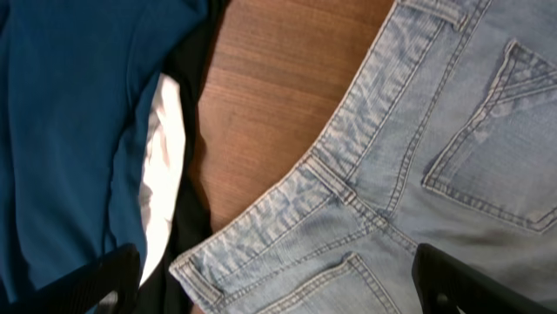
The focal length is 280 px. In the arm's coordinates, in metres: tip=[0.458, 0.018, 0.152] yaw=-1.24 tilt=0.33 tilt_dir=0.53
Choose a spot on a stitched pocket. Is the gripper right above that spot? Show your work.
Stitched pocket: pixel (493, 169)
Going straight down, the gripper lands at: (289, 171)
Gap right in the picture ≈ 0.177 m
Gap up in the picture ≈ 0.005 m
Picture right, in the arm's axes = (cos(yaw), sin(yaw)) = (cos(-1.24), sin(-1.24)) = (0.325, -0.946)
Picture up, in the arm's axes = (-sin(yaw), cos(yaw)) = (0.946, 0.325)
Move = gap right · picture right + gap up · picture up = 0.177 · (0.325, -0.946) + 0.005 · (0.946, 0.325) = (0.062, -0.166) m
Goal = tip + move = (0.458, 0.018) + (0.062, -0.166) = (0.520, -0.148) m
Distance to move = √(0.062² + (-0.166)²) = 0.177 m
Lined up (within 0.02 m)? 0.177 ≥ 0.02, so no
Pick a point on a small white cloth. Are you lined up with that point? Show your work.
Small white cloth: pixel (163, 162)
Going straight down, the gripper lands at: (289, 171)
Gap right in the picture ≈ -0.107 m
Gap up in the picture ≈ 0.008 m
Picture right, in the arm's axes = (cos(yaw), sin(yaw)) = (cos(-1.24), sin(-1.24)) = (0.325, -0.946)
Picture up, in the arm's axes = (-sin(yaw), cos(yaw)) = (0.946, 0.325)
Move = gap right · picture right + gap up · picture up = -0.107 · (0.325, -0.946) + 0.008 · (0.946, 0.325) = (-0.027, 0.104) m
Goal = tip + move = (0.458, 0.018) + (-0.027, 0.104) = (0.431, 0.122) m
Distance to move = √((-0.027)² + 0.104²) = 0.107 m
Lined up (within 0.02 m)? 0.107 ≥ 0.02, so no
